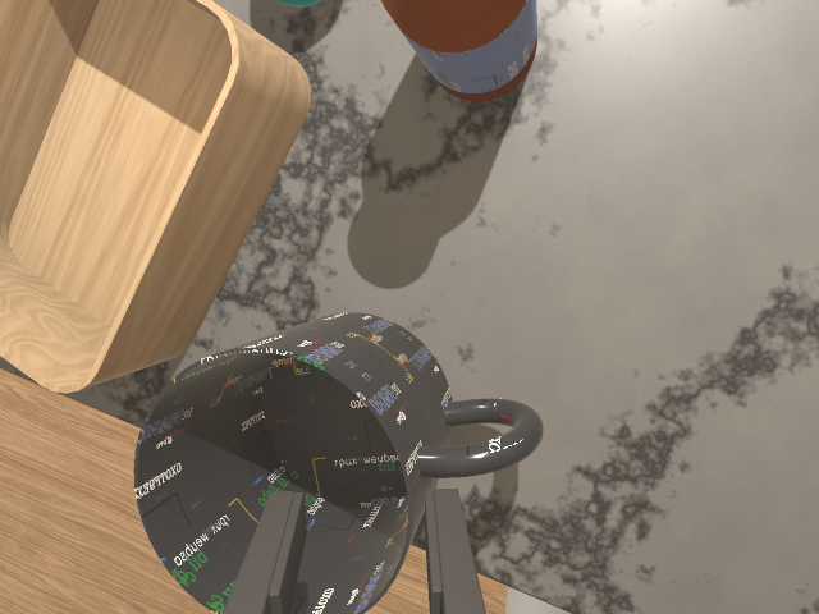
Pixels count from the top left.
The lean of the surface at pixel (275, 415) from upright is 90 deg.
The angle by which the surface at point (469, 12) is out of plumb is 23 deg.
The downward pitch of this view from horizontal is 75 deg.
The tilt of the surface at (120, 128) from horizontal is 0 deg.
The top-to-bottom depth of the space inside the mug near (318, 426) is 86mm.
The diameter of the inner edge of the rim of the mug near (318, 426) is 93mm.
